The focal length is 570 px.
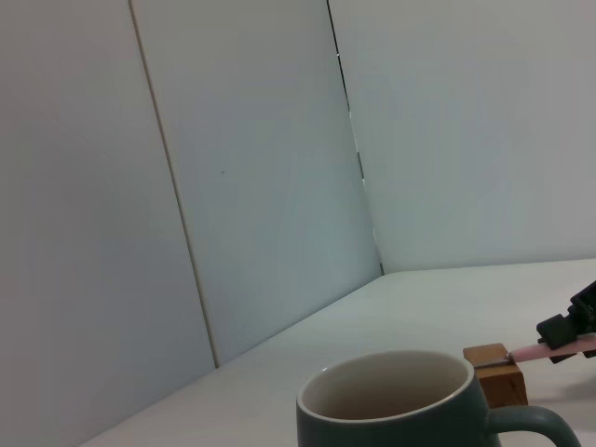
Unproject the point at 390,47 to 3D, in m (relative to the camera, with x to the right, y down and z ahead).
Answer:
(0.138, -0.251, 0.798)

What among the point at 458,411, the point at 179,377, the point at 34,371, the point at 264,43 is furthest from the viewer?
the point at 264,43

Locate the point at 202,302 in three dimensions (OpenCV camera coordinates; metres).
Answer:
(-0.095, 0.081, 0.604)

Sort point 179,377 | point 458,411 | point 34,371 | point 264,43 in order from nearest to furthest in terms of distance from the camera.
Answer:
point 458,411 → point 34,371 → point 179,377 → point 264,43

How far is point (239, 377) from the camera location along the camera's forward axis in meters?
0.569

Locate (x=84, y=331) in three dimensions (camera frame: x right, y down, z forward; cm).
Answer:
(-18.1, 9.2, 49.9)

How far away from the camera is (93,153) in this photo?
52.1 cm

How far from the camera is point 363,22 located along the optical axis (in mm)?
815

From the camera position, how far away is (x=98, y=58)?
21.05 inches

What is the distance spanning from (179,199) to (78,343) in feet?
0.575

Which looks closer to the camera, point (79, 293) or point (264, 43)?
point (79, 293)

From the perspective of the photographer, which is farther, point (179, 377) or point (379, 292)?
point (379, 292)

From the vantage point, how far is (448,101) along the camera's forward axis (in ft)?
2.511

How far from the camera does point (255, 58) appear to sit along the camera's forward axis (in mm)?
707

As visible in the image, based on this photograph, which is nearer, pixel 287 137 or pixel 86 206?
pixel 86 206

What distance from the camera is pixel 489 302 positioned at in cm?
62.5

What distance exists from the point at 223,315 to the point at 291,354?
0.087 meters

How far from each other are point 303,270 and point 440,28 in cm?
36.5

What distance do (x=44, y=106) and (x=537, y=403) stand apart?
1.470 feet

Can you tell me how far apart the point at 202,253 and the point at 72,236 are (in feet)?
0.488

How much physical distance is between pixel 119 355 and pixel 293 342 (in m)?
0.201

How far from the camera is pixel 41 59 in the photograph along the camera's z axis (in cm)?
49.2

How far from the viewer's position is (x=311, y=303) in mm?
747
